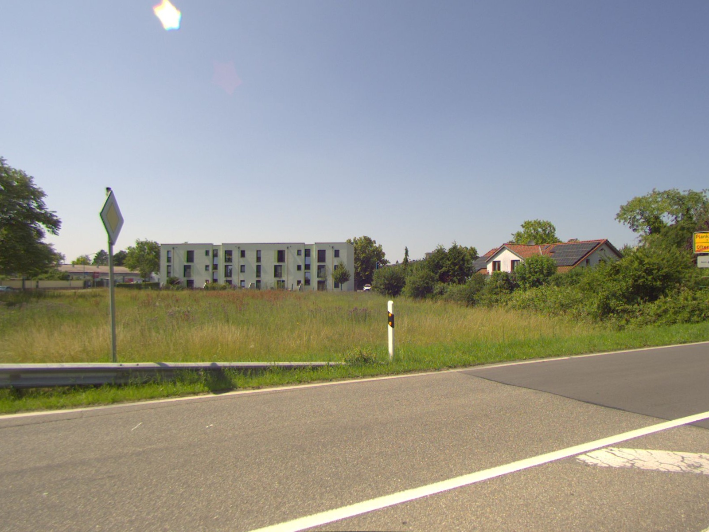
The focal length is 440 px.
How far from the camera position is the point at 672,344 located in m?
10.2

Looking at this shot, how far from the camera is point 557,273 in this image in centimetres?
3604

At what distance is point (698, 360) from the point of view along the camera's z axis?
8062 mm

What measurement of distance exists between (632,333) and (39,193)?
2298 inches

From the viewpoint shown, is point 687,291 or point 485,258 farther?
point 485,258

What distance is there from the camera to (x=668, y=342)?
1041 centimetres

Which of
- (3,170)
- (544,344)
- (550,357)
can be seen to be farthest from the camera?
(3,170)

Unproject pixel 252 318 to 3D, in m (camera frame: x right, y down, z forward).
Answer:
(-5.02, 2.48, 21.65)

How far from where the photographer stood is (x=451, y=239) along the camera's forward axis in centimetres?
5125

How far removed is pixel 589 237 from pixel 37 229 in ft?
206

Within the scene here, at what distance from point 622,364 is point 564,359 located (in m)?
1.00

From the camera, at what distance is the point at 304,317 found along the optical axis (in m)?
23.4

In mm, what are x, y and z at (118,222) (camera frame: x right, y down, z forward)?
(-3767, -668, 7011)

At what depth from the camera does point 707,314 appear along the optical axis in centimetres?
1744

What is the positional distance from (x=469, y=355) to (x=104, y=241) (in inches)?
259

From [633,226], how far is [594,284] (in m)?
13.5

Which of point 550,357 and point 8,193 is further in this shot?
point 8,193

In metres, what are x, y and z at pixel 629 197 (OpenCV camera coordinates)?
(21.66, -5.17, 34.05)

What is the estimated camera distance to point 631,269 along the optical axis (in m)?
20.8

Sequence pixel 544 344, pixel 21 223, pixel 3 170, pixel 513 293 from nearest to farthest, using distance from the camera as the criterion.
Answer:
1. pixel 544 344
2. pixel 513 293
3. pixel 3 170
4. pixel 21 223

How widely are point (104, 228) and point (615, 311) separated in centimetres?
2200

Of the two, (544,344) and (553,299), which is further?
(553,299)

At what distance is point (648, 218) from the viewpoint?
33181 mm
